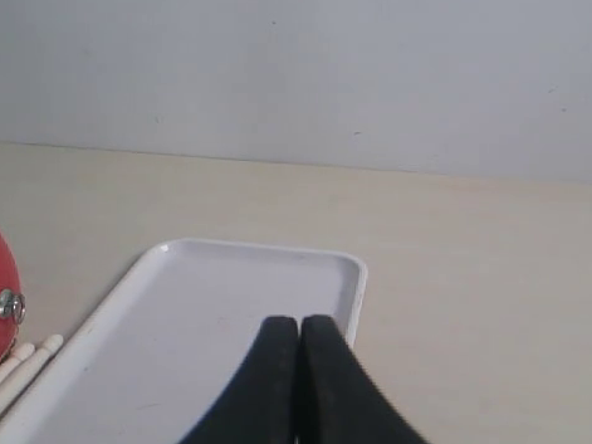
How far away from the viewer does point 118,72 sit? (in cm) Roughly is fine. 72 cm
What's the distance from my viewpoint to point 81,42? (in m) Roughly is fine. 0.71 m
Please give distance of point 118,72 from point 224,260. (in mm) 309 mm
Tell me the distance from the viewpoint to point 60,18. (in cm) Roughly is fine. 70 cm
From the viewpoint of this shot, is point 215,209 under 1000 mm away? Yep
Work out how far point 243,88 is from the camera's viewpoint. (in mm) 689 mm
